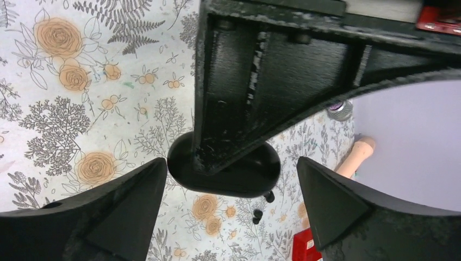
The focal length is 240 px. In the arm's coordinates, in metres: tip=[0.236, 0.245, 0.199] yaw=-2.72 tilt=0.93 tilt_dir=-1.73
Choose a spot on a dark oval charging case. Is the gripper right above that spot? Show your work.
Dark oval charging case: at (255, 176)
Spot straight below the gripper: (231, 162)
Error right in the image ≈ 0.000 m
Error up in the image ≈ -0.003 m
Image right, in the arm's axes = (cos(yaw), sin(yaw)) = (cos(-2.72), sin(-2.72)) = (-0.912, -0.409)
Image up, in the arm's axes = (-sin(yaw), cos(yaw)) = (0.409, -0.912)
Move = error right × image right + error up × image up = 0.000 × (-0.912, -0.409) + (-0.003) × (0.409, -0.912) = (-0.001, 0.003) m
Goal = tip + move = (0.236, 0.245) + (-0.001, 0.003) = (0.235, 0.248) m
Distance to move = √((-0.001)² + 0.003²) = 0.003 m
Lined up (within 0.02 m)? 0.003 < 0.02, so yes
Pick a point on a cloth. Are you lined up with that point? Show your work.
Cloth: at (82, 81)
Spot straight below the gripper: (231, 162)
Error right in the image ≈ -0.066 m
Error up in the image ≈ 0.060 m
Image right, in the arm's axes = (cos(yaw), sin(yaw)) = (cos(-2.72), sin(-2.72)) = (-0.912, -0.409)
Image up, in the arm's axes = (-sin(yaw), cos(yaw)) = (0.409, -0.912)
Move = error right × image right + error up × image up = -0.066 × (-0.912, -0.409) + 0.060 × (0.409, -0.912) = (0.085, -0.028) m
Goal = tip + move = (0.236, 0.245) + (0.085, -0.028) = (0.321, 0.217) m
Distance to move = √(0.085² + (-0.028)²) = 0.089 m
Lined up (within 0.02 m)? 0.089 ≥ 0.02, so no
